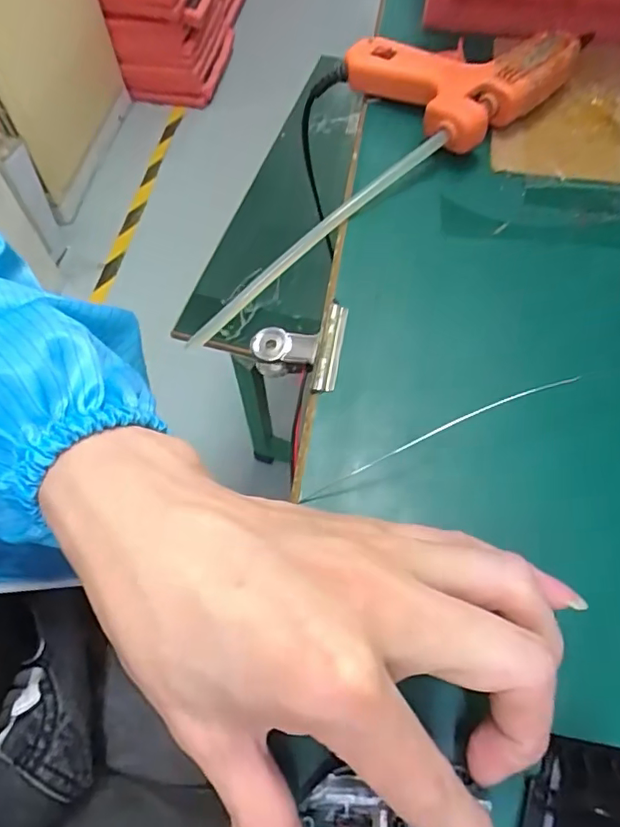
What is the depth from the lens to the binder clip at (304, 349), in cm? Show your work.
Edge pixels: (249, 345), (342, 345)
True span across the line of sight ~ 4.7 cm
Span in the image = 342 - 249 = 93 px
Focal length ~ 560 px
Distance = focal length * true span / span in the image = 560 * 4.7 / 93 = 28.3 cm
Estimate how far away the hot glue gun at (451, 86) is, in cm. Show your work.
Edge pixels: (343, 63), (577, 60)
True span across the line of sight ~ 14.9 cm
Span in the image = sqrt((577 - 343)**2 + (63 - 60)**2) = 234 px
Distance = focal length * true span / span in the image = 560 * 14.9 / 234 = 35.7 cm
